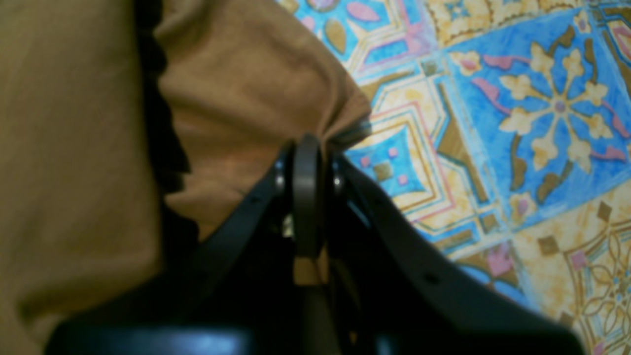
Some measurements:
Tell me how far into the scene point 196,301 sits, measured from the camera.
about 0.049 m
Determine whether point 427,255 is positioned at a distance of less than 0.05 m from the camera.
no
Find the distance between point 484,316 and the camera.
about 0.047 m
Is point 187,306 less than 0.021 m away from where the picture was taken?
no
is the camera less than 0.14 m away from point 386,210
yes
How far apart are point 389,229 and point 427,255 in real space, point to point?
about 0.011 m
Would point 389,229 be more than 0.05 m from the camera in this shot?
yes
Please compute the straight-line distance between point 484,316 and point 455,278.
about 0.010 m
